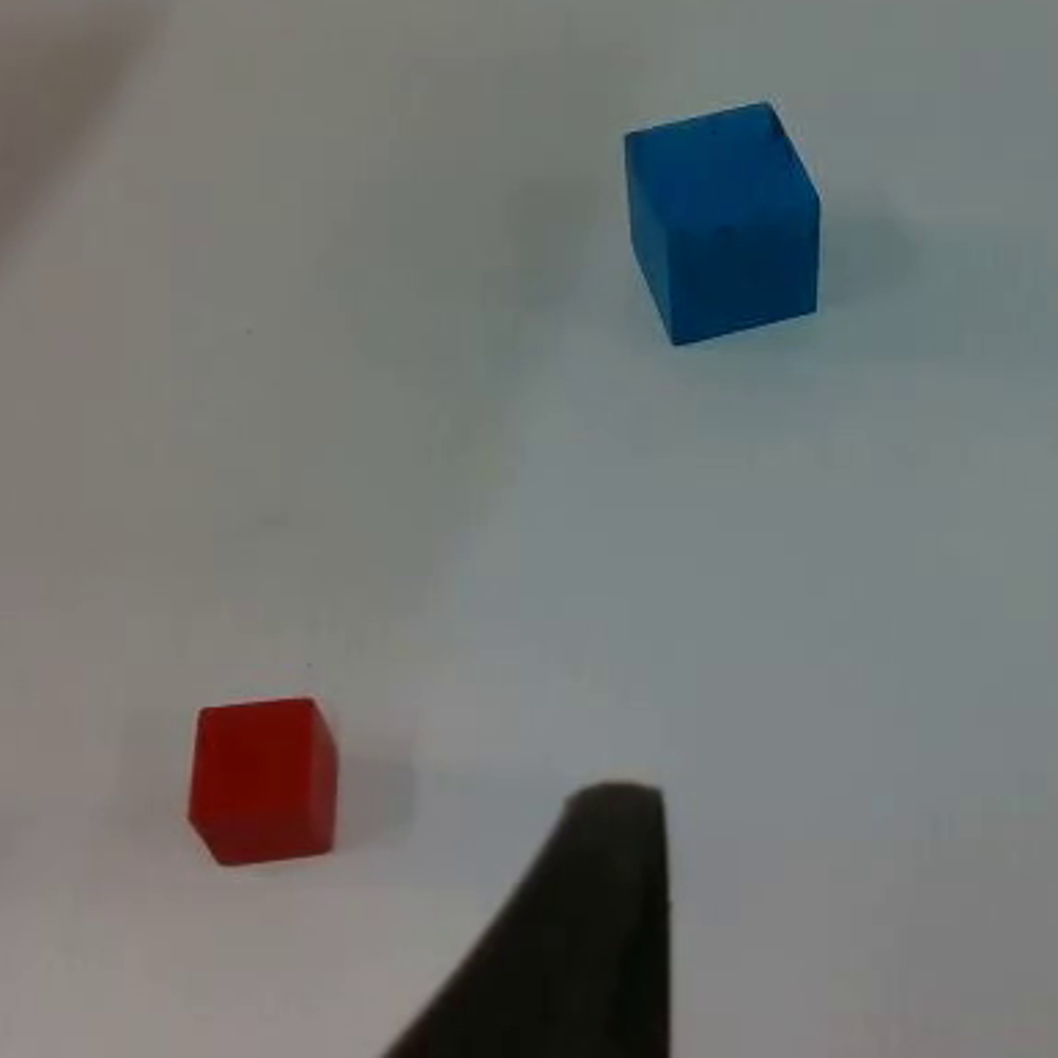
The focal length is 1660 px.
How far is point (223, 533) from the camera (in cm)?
48.6
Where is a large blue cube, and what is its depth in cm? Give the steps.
Pixel: (724, 201)
Opposite edges: (701, 118), (751, 323)
Size in the image = √((751 - 701)² + (323 - 118)²) = 211 px
Physical size ≈ 6.6 cm
Distance = focal length × physical size / size in the image = 1660 × 6.6 / 211 = 51.9 cm
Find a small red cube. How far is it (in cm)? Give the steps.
Pixel: (267, 755)
Opposite edges: (263, 703), (263, 859)
Size in the image = 859 - 703 = 156 px
Physical size ≈ 3.8 cm
Distance = focal length × physical size / size in the image = 1660 × 3.8 / 156 = 40.4 cm
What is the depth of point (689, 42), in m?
0.633
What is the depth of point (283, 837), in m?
0.407
